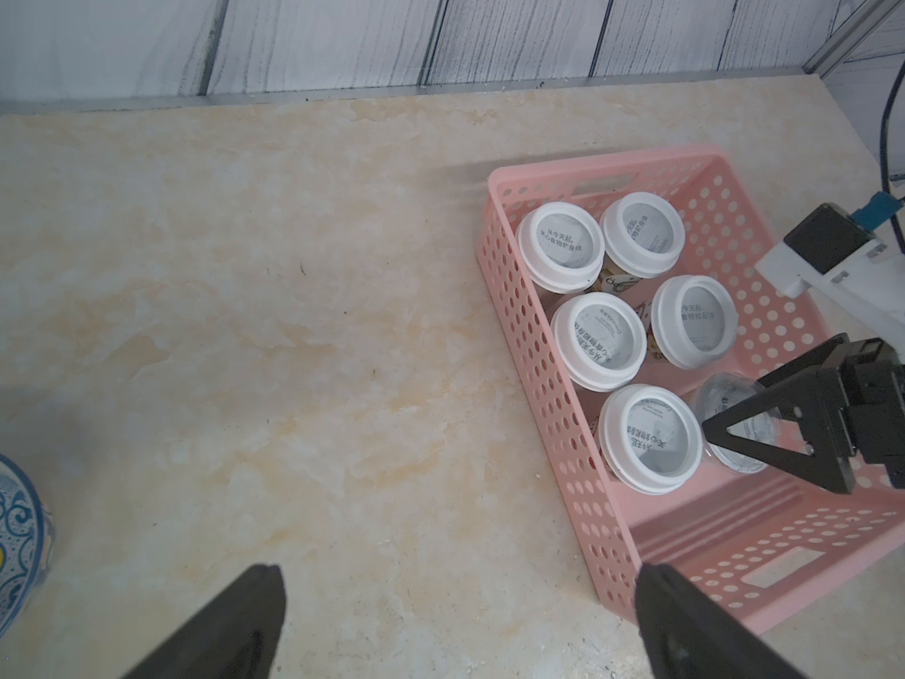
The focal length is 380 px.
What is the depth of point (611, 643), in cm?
28.3
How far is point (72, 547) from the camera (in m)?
0.239
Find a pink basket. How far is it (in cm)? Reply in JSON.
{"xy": [769, 541], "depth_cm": 30.4}
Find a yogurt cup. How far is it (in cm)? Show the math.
Pixel: (690, 314)
Opposite edges: (675, 277), (703, 365)
Size in the image = sqrt((703 - 675)^2 + (365 - 277)^2) = 92 px
Actual size: about 6.6 cm
Depth = focal length * actual size / size in the image = 380 * 6.6 / 92 = 27.3 cm
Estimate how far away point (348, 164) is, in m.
0.372
